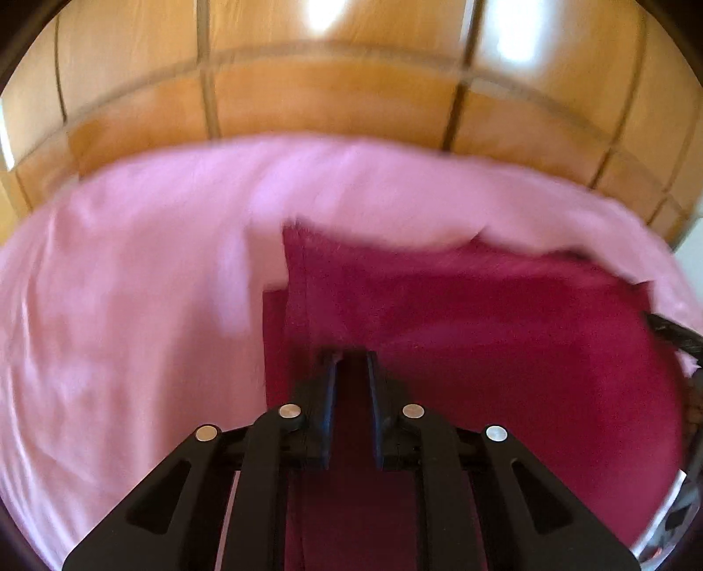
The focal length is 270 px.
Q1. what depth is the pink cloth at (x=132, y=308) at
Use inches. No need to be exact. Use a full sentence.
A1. Seen from the camera, the pink cloth at (x=132, y=308) lies at a depth of 6 inches.

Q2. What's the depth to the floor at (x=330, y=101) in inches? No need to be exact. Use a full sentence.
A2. The floor at (x=330, y=101) appears at a camera distance of 13 inches.

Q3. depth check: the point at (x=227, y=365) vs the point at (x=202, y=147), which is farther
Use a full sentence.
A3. Of the point at (x=227, y=365) and the point at (x=202, y=147), the one sitting further away is the point at (x=202, y=147).

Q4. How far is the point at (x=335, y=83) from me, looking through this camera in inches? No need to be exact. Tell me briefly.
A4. The point at (x=335, y=83) sits 12 inches from the camera.

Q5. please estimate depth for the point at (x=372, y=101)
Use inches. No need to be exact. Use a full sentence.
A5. The distance between the lens and the point at (x=372, y=101) is 13 inches.

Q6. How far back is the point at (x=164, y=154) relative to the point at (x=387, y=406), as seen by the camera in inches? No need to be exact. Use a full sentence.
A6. The point at (x=164, y=154) sits deeper in the scene than the point at (x=387, y=406), by 9 inches.

